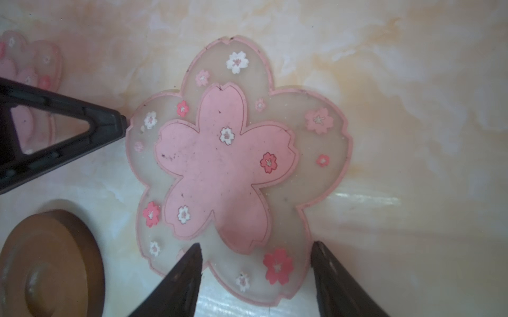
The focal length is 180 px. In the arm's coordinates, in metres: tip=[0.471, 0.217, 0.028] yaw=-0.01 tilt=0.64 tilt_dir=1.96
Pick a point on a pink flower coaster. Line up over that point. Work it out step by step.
Pink flower coaster: at (230, 172)
Where the gripper would land: (259, 244)
Error right in the image: about -0.019 m
Error up in the image: about 0.040 m
Image right, in the arm's axes = (cos(yaw), sin(yaw)) = (cos(-0.01), sin(-0.01)) = (1.000, -0.010)
Image up, in the arm's axes = (-sin(yaw), cos(yaw)) = (0.010, 1.000)
Move = error right * image right + error up * image up = -0.019 * (1.000, -0.010) + 0.040 * (0.010, 1.000) = (-0.019, 0.040) m
Goal = tip + move = (0.471, 0.217) + (-0.019, 0.040) = (0.452, 0.257) m
Distance to move = sqrt((-0.019)^2 + 0.040^2) = 0.044 m
Lined up before the move (within 0.02 m)? 0.044 >= 0.02, so no
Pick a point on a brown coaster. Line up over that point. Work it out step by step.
Brown coaster: at (51, 269)
Where the gripper would land: (259, 244)
Error right in the image: about -0.161 m
Error up in the image: about -0.028 m
Image right, in the arm's axes = (cos(yaw), sin(yaw)) = (cos(-0.01), sin(-0.01)) = (1.000, -0.010)
Image up, in the arm's axes = (-sin(yaw), cos(yaw)) = (0.010, 1.000)
Move = error right * image right + error up * image up = -0.161 * (1.000, -0.010) + (-0.028) * (0.010, 1.000) = (-0.161, -0.026) m
Goal = tip + move = (0.471, 0.217) + (-0.161, -0.026) = (0.310, 0.191) m
Distance to move = sqrt((-0.161)^2 + (-0.026)^2) = 0.163 m
Lined up before the move (within 0.02 m)? 0.163 >= 0.02, so no
